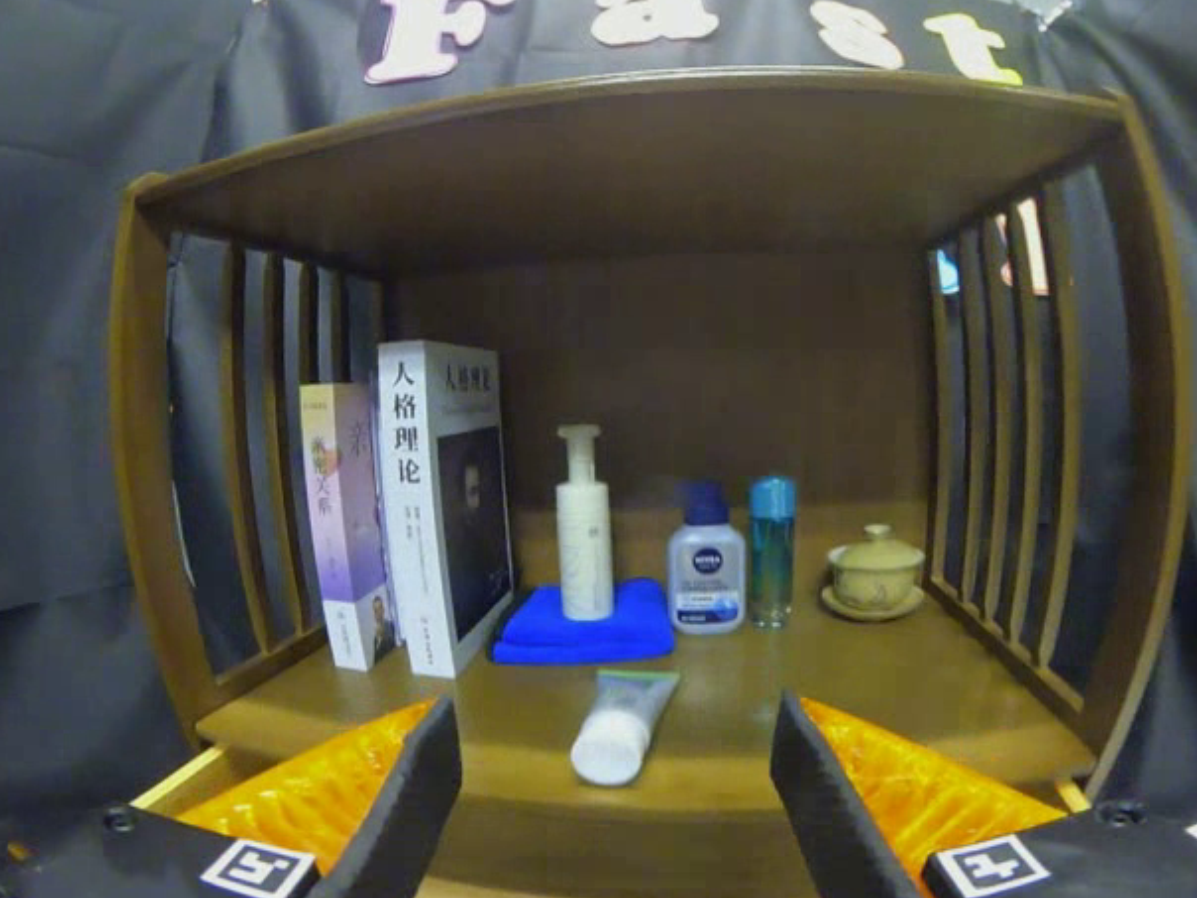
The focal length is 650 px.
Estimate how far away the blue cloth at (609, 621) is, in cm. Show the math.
Actual span: about 12.9 cm
Edges: (500, 631), (668, 616)
Span in the image = sqrt((668 - 500)^2 + (631 - 616)^2) = 169 px
Depth = focal length * actual span / span in the image = 650 * 12.9 / 169 = 49.6 cm
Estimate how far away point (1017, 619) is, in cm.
37.1
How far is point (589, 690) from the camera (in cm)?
40.5
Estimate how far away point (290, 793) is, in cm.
9.2
